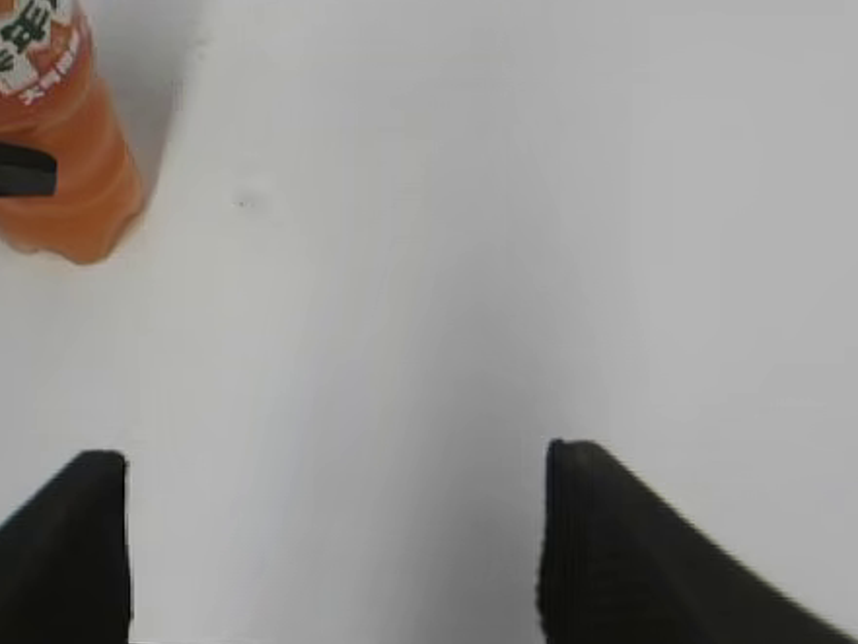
how far ahead along the gripper direction is the bottle @ x=16, y=84
(Unit: millimeters) Use a full sentence.
The axial distance from the jaws to the bottle @ x=16, y=84 is 206mm.
how much do we translate the arm in the plane at right angles to the fingers to target the bottle @ x=16, y=84
(Unit: millimeters) Use a full sentence.
The end effector points straight at the bottle @ x=16, y=84 after shifting 97mm left and 17mm up.
